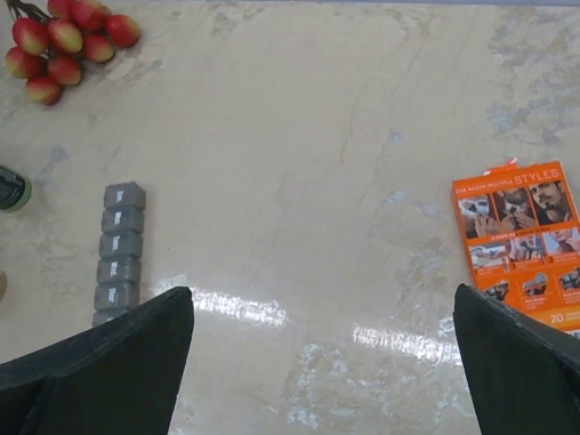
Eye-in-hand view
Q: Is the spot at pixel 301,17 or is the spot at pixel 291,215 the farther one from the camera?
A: the spot at pixel 301,17
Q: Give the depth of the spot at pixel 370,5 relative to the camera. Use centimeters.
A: 54.8 cm
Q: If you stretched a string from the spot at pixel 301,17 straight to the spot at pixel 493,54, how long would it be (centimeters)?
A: 23.4 cm
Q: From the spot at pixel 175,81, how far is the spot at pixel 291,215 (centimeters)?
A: 24.7 cm
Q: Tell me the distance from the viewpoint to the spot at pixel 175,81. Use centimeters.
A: 58.4 cm
